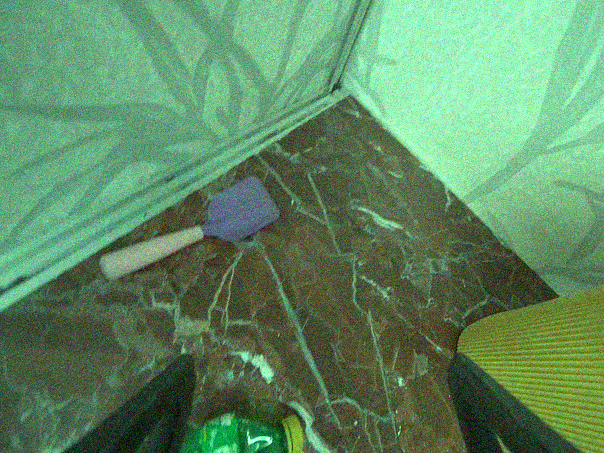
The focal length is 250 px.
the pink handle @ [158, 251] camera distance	30.4 cm.
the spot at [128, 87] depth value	29.8 cm.
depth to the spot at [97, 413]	25.4 cm.
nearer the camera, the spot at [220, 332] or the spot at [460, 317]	The spot at [220, 332].
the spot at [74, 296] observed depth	28.6 cm.
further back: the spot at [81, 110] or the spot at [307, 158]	The spot at [307, 158].
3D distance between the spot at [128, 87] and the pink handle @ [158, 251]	17.3 cm.
